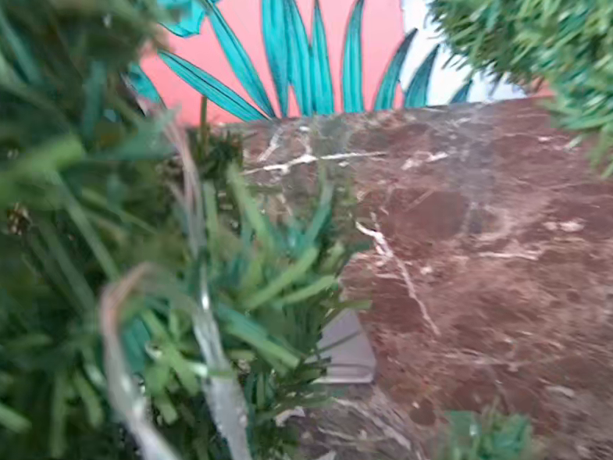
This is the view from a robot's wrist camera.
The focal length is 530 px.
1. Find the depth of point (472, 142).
roughly 494 mm
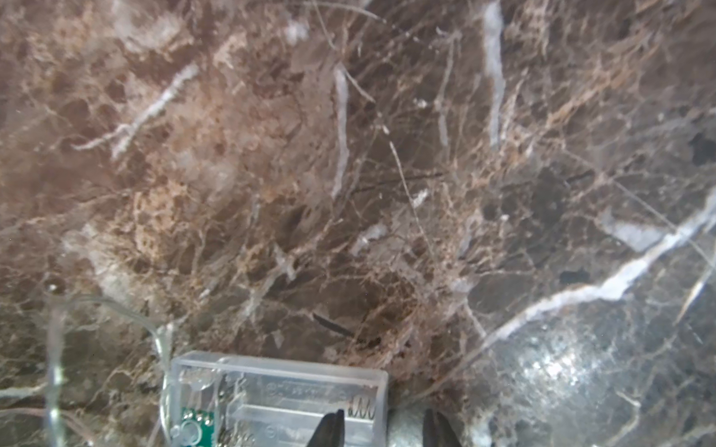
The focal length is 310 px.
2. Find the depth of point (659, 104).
roughly 88 mm
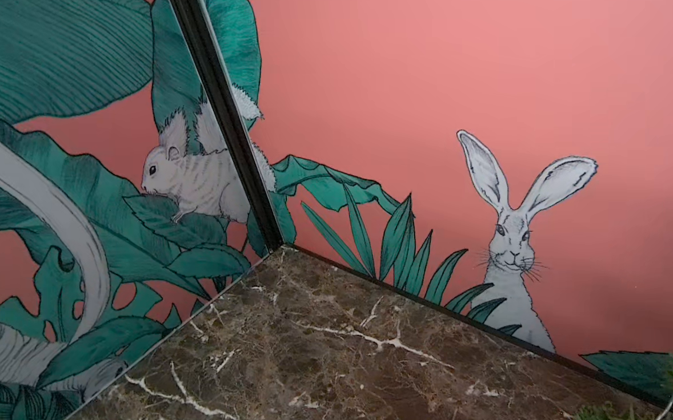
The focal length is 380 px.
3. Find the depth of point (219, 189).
roughly 799 mm
